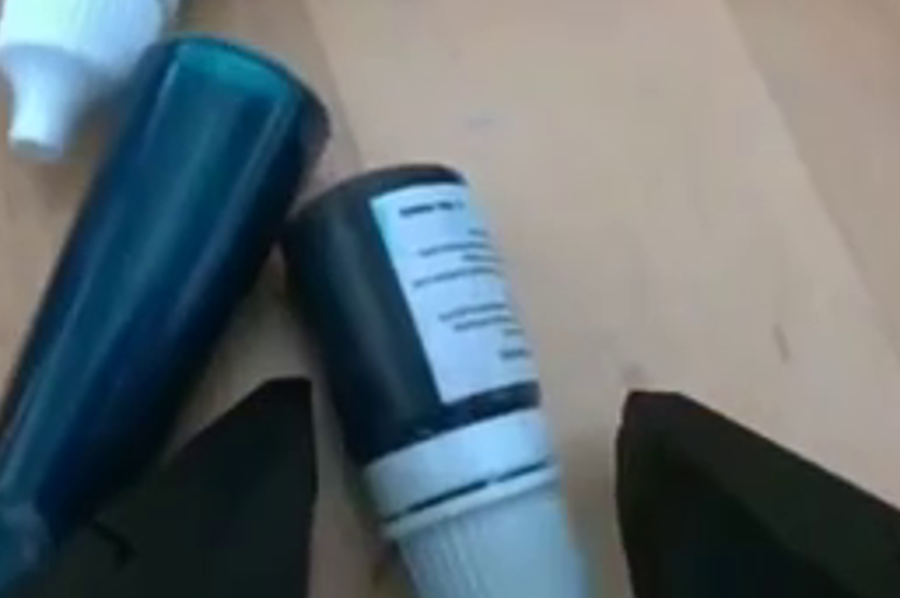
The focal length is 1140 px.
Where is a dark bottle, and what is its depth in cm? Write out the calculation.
Location: (428, 386)
Opposite edges: (358, 486), (544, 422)
Apparent size = √((544 - 358)² + (486 - 422)²) = 197 px
Physical size ≈ 1.7 cm
Distance = focal length · physical size / apparent size = 1140 · 1.7 / 197 = 9.8 cm
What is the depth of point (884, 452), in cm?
11.3
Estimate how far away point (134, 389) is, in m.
0.097
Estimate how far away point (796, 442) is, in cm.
11.3
